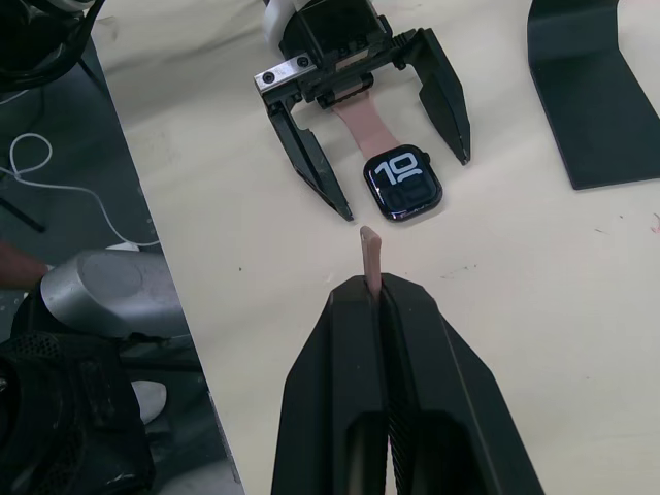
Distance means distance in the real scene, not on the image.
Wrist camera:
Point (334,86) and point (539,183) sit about 12 cm from each other.
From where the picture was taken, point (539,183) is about 21 cm away.
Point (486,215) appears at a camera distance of 21 cm.
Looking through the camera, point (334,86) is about 23 cm away.
